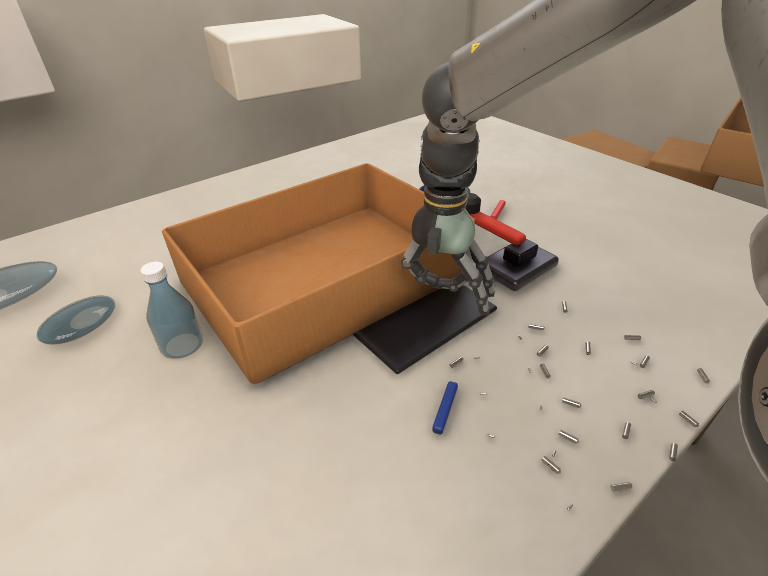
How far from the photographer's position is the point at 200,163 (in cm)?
226.5

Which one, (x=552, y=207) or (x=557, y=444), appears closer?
(x=557, y=444)

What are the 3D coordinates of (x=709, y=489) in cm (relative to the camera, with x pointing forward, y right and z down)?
(132.7, 91.9, 56.9)

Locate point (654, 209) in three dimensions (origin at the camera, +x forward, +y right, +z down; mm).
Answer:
(1123, 646, -187)

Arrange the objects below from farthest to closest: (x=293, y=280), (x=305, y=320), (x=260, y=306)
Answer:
(x=293, y=280) → (x=260, y=306) → (x=305, y=320)

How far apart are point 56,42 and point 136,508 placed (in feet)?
6.096

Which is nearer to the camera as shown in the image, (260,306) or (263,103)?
(260,306)

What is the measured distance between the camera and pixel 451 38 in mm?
2872

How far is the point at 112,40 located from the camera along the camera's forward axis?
181.5 cm

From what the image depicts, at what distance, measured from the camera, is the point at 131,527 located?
55.4 cm

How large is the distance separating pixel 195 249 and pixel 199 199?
33.8 cm

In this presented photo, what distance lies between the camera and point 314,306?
0.700 metres

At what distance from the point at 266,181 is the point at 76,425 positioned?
2.540 feet

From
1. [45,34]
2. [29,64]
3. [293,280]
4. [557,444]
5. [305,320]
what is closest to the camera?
[557,444]

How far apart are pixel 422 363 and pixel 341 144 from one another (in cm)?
92.4

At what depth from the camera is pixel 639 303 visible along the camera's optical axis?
0.857 m

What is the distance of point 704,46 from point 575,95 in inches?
25.00

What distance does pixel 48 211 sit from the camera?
1958 millimetres

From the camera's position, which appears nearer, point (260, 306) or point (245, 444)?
point (245, 444)

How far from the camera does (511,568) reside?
1.690ft

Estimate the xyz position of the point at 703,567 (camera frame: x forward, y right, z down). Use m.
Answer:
(1.171, 0.795, 0.696)

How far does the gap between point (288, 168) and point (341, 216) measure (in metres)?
0.344

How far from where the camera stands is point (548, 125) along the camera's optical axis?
9.091 ft
